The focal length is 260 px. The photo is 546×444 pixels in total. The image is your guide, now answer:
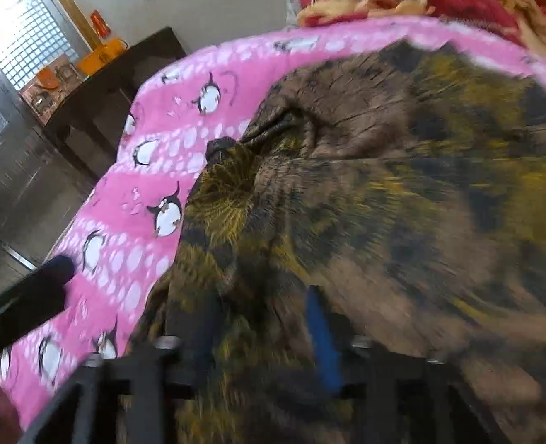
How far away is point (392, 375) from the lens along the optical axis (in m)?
0.055

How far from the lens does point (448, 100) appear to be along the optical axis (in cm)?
12.7

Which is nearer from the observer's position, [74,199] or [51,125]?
[51,125]

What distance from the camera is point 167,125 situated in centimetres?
28.4

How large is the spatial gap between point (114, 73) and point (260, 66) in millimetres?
1388

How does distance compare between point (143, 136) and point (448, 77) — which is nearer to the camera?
point (448, 77)

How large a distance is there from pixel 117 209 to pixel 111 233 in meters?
0.031

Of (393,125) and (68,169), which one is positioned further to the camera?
(68,169)

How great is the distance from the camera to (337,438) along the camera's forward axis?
7.7 cm

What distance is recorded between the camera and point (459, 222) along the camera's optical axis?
0.100m

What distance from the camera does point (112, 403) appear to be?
4.9cm

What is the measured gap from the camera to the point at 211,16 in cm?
105.9

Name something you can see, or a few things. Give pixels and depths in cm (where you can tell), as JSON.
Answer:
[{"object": "garment", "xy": [402, 192], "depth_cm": 12.3}, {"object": "dark wooden table", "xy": [125, 79], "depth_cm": 116.9}, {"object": "metal grille door", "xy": [29, 35]}]

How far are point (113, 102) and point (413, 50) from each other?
5.150ft

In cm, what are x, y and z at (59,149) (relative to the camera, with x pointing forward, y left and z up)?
(135.0, 158.4, 56.2)

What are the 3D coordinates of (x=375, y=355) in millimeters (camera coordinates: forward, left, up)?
(65, -31, -39)

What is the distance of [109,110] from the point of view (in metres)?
1.167

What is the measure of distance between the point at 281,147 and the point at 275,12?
122.6 centimetres
